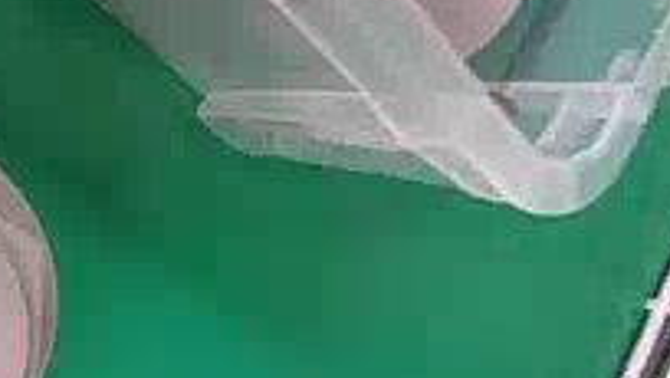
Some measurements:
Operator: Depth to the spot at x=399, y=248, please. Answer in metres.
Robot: 0.348 m.
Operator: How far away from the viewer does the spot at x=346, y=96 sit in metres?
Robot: 0.199 m.
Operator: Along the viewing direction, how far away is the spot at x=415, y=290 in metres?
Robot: 0.359 m.
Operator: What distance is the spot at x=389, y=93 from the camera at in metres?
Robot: 0.154 m.
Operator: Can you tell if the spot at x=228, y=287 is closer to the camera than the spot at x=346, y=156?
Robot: No.
